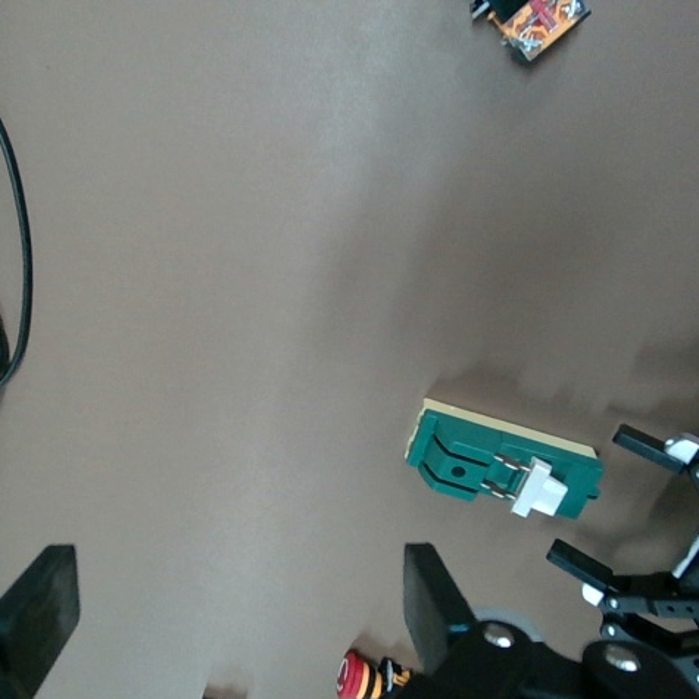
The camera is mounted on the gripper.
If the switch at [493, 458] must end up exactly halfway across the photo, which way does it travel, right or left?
Left.
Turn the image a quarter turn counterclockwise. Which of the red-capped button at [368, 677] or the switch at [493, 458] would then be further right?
The red-capped button.
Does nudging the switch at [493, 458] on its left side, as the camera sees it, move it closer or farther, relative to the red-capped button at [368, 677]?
Farther.
